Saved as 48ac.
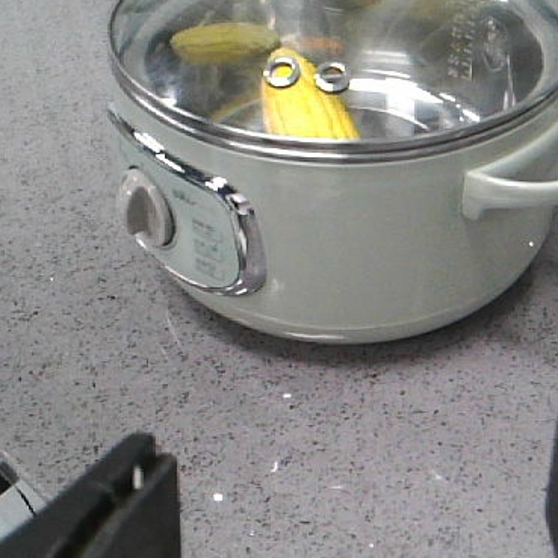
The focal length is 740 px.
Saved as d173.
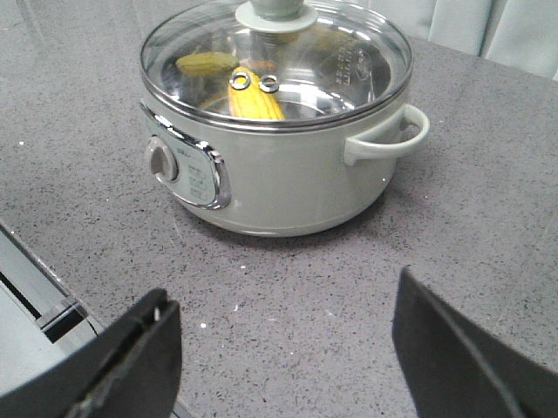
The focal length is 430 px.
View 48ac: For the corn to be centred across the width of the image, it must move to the right.
